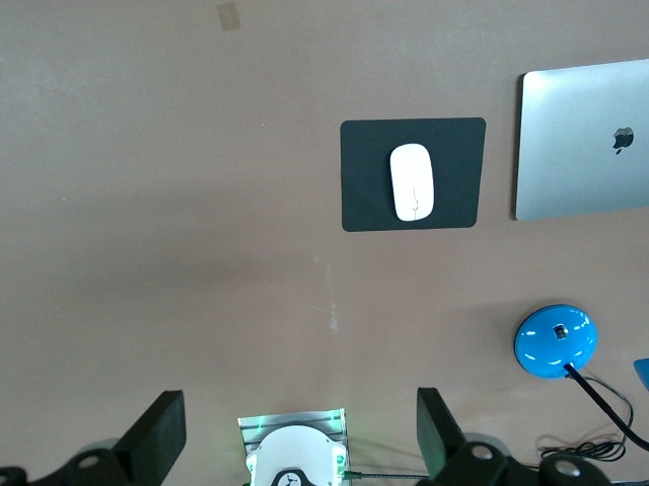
Input: The white mouse near <411, 167>: how wide?
(a) 6cm
(b) 3cm
Output: a
Input: How long is it, the white mouse near <411, 167>?
(a) 50cm
(b) 109cm
(c) 23cm
(d) 11cm
Output: d
Input: how far the laptop near <584, 115> from the white mouse near <411, 167>
(a) 26cm
(b) 40cm
(c) 16cm
Output: a
